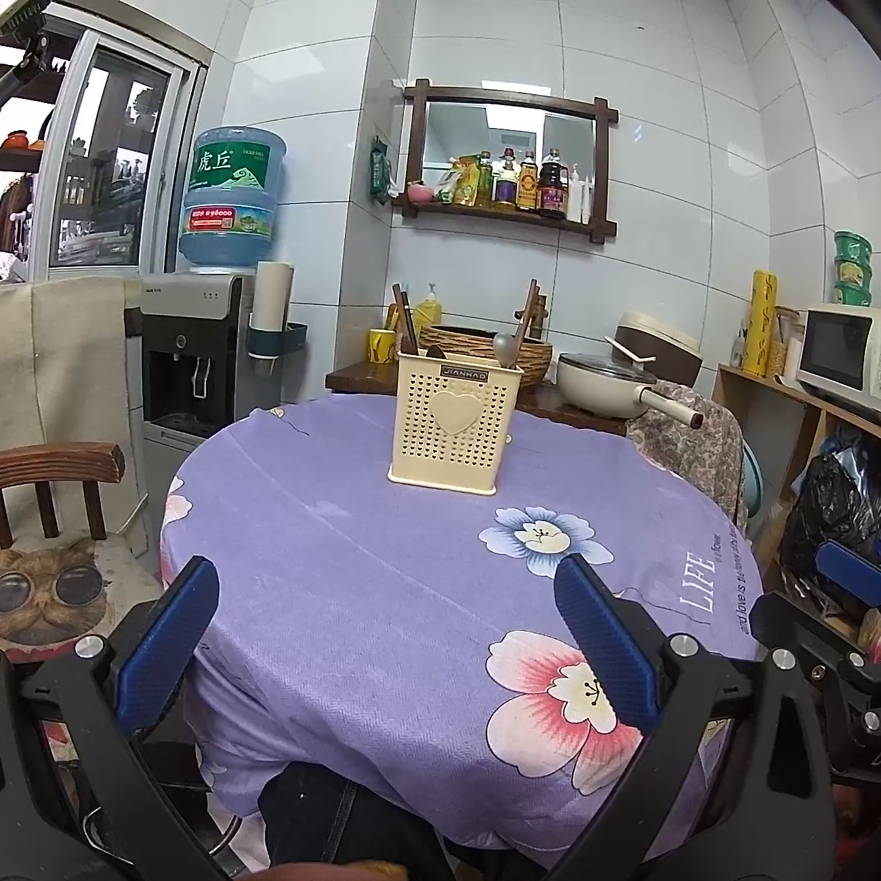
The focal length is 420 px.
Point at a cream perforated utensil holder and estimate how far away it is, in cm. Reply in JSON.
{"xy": [454, 405], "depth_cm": 46.2}
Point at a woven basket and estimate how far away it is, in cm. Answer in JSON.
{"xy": [461, 341], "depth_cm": 101.6}
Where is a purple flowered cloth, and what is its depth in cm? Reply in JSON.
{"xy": [386, 638], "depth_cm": 26.3}
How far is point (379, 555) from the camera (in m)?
0.35
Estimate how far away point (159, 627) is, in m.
0.07
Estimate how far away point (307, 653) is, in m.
0.24
